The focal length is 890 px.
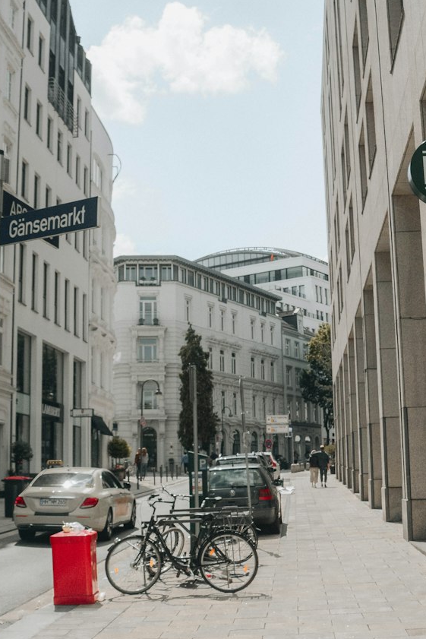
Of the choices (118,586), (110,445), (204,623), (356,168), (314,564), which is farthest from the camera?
(110,445)

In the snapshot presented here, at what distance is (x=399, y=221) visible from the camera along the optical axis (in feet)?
52.2

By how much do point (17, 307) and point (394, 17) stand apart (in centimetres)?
2585

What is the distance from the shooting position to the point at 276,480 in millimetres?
36207

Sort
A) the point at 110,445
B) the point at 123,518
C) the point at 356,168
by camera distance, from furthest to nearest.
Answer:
1. the point at 110,445
2. the point at 356,168
3. the point at 123,518

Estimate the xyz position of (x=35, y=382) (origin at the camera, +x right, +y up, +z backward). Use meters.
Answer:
(-8.25, -2.92, -41.01)

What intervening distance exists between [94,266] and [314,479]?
21.8m

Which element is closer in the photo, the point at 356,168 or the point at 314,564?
the point at 314,564

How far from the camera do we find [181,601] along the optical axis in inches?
400

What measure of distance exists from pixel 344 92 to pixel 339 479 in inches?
953

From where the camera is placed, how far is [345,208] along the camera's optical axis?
3178 centimetres

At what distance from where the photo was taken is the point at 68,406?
4642 cm

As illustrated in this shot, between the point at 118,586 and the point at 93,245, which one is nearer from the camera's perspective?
the point at 118,586

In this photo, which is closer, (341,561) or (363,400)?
(341,561)

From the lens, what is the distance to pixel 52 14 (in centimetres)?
4745

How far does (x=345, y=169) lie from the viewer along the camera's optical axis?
103 feet

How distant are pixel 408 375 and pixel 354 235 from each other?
43.2ft

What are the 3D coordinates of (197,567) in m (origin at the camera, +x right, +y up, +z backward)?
(-0.19, -3.05, -10.93)

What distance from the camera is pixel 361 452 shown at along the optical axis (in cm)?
2882

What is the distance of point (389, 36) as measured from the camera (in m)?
15.9

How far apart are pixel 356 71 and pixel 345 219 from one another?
8.79 meters

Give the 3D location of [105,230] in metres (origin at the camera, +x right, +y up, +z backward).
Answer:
(-6.98, 5.79, -57.56)

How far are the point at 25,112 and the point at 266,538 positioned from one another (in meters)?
29.6
